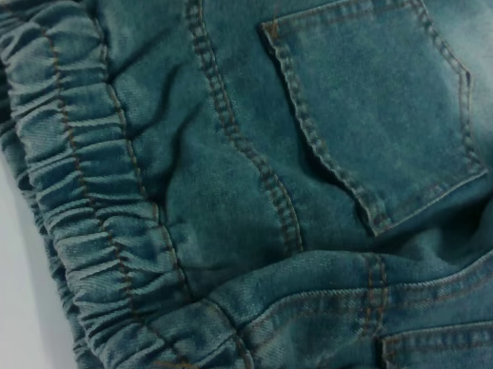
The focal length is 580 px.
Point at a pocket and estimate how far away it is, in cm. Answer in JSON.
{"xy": [378, 87], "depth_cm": 30.8}
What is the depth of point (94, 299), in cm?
19.5
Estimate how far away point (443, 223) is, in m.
0.296
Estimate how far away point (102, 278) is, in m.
0.197
